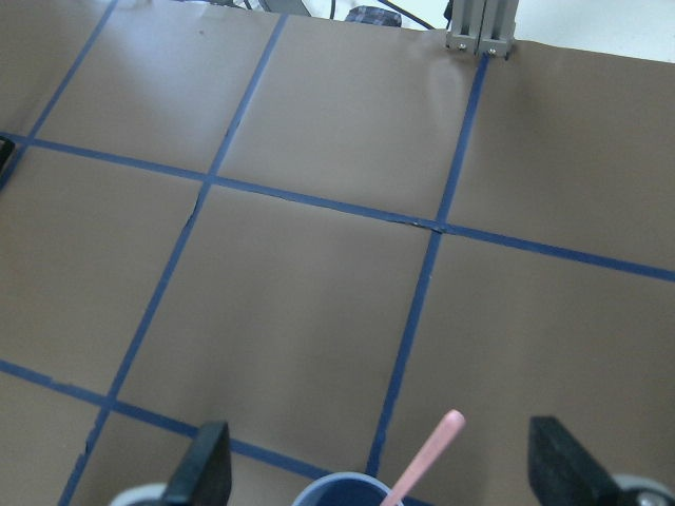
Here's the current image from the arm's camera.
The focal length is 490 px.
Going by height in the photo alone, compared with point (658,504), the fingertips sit higher.
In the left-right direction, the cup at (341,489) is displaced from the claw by 1.1cm left.
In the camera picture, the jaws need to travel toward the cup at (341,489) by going down.
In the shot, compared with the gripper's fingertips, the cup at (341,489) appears lower.
